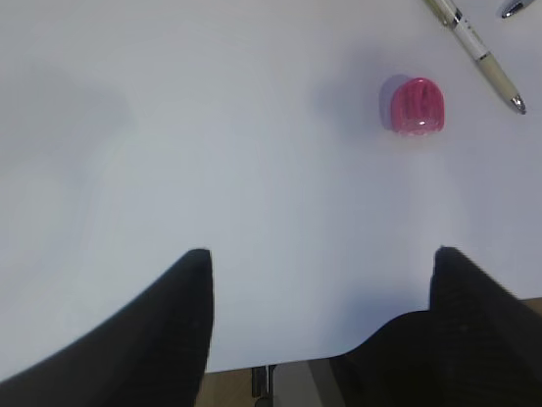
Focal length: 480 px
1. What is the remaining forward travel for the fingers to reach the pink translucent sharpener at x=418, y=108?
23.7 centimetres
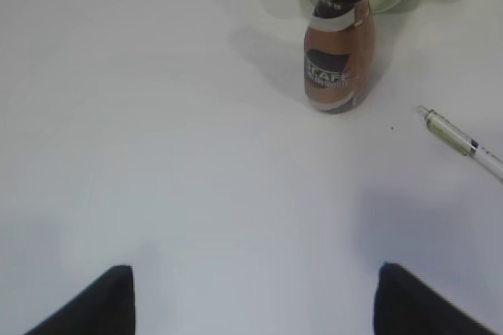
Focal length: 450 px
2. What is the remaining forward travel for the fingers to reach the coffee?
26.1 centimetres
